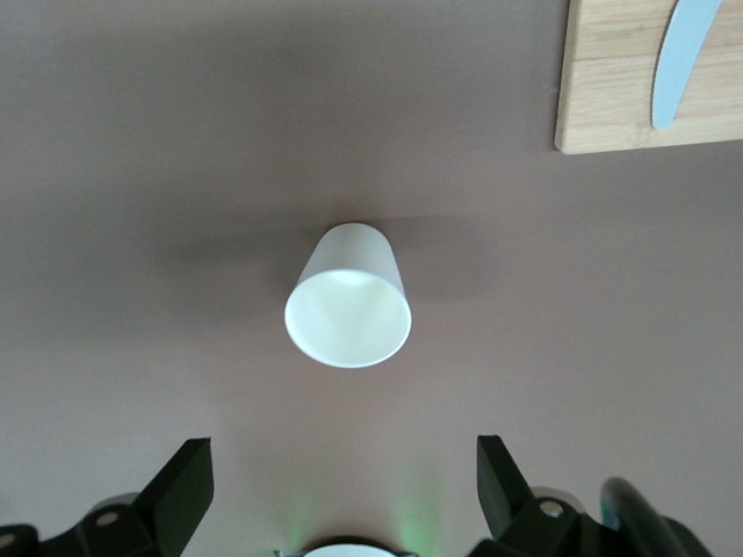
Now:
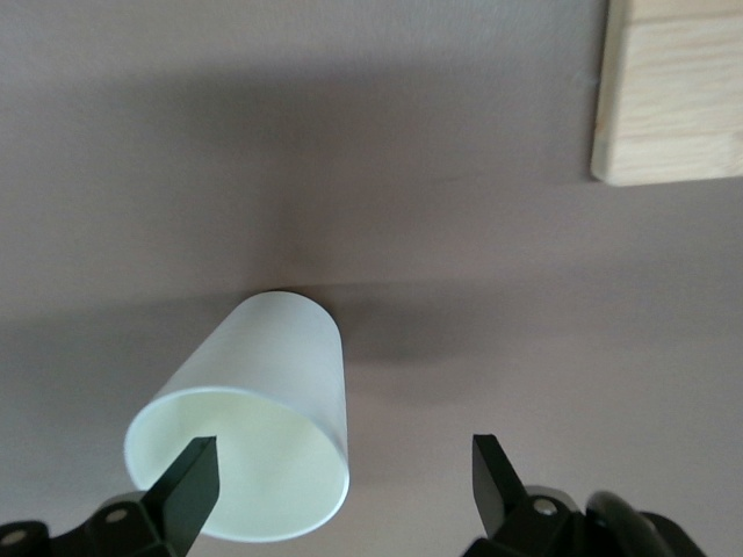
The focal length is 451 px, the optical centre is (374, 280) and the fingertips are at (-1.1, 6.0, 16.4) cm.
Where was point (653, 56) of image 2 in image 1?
[587, 78]
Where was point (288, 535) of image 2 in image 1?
[371, 363]
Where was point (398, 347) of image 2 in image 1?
[430, 262]
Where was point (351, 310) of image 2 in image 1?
[399, 236]
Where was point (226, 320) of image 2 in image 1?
[322, 241]
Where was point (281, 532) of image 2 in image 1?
[367, 361]
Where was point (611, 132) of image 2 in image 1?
[564, 122]
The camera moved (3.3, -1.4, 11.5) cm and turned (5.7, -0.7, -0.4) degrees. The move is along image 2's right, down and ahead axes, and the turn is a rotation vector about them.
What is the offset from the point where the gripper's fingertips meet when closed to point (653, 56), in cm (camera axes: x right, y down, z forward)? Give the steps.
Same point in image 1: (587, 78)
Lens distortion: small
Corrected for the turn = (587, 78) rotated by (-5.7, 0.7, 0.4) degrees = (587, 130)
Parallax in y = 130 - 56 = 74 px
Pixels from centre = 130 - 280 = -150 px
Depth = (focal length * move down - pixels from centre * move ahead) / parallax = (451 * (-1.4) - (-150) * 11.5) / 74 = (-631.4 - (-1725)) / 74 = 1093.6 / 74 = 14.8 cm
Right of the camera = (x - centre x) * depth / focal length = (653 - 374) * 14.8 / 451 = 9.2 cm
Down from the camera = (y - centre y) * depth / focal length = (56 - 280) * 14.8 / 451 = -7.4 cm
Offset = (right, down, depth) - fingertips = (9.2, -7.4, 14.8) - (-1.1, 6.0, 16.4) = (10.3, -13.4, -1.6) cm
Between the fingers? no
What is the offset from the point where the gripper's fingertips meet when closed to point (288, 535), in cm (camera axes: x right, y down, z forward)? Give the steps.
Same point in image 1: (371, 363)
Lens distortion: small
Corrected for the turn = (371, 363) rotated by (-5.7, 0.7, 0.4) degrees = (376, 410)
Parallax in y = 410 - 535 = -125 px
Pixels from centre = 410 - 280 = 130 px
Depth = (focal length * move down - pixels from centre * move ahead) / parallax = (451 * (-1.4) - 130 * 11.5) / (-125) = (-631.4 - 1495) / (-125) = -2126.4 / (-125) = 17.0 cm
Right of the camera = (x - centre x) * depth / focal length = (288 - 374) * 17.0 / 451 = -3.2 cm
Down from the camera = (y - centre y) * depth / focal length = (535 - 280) * 17.0 / 451 = 9.6 cm
Offset = (right, down, depth) - fingertips = (-3.2, 9.6, 17.0) - (-1.1, 6.0, 16.4) = (-2.1, 3.6, 0.6) cm
Between the fingers? no
